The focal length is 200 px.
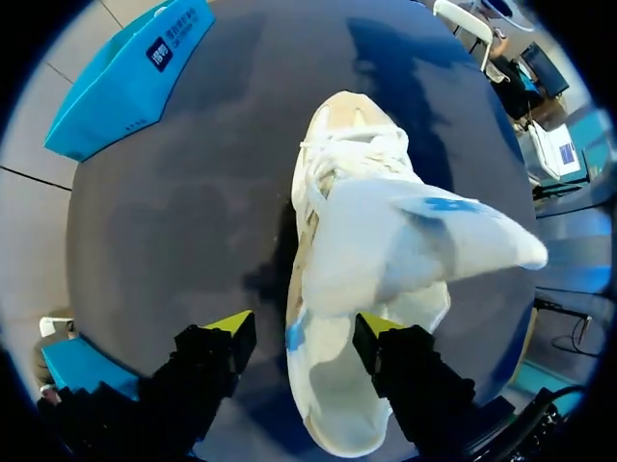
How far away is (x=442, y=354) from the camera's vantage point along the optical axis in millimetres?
179

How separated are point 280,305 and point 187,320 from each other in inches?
4.50

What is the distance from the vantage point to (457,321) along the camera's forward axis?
0.18 m

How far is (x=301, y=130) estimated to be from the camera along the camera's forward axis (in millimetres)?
203

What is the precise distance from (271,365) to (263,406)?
0.236 ft

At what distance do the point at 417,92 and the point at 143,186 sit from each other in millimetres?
405

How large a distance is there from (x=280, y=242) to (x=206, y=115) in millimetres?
196

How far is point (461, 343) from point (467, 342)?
12 millimetres

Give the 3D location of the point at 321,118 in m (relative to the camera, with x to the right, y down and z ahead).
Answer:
(0.011, -0.088, 0.135)

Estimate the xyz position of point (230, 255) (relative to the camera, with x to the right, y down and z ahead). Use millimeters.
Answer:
(-76, 20, 195)

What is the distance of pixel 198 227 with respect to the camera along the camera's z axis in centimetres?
19.8

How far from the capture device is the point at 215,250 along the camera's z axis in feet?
0.64

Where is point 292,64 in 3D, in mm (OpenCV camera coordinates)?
(-20, -245, 213)

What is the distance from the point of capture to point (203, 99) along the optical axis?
21.2 centimetres

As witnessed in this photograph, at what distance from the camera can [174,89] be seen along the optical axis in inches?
8.56

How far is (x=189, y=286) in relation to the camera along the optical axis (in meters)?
0.19

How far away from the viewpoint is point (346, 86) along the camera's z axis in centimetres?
20.7

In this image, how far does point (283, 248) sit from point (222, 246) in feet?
0.21
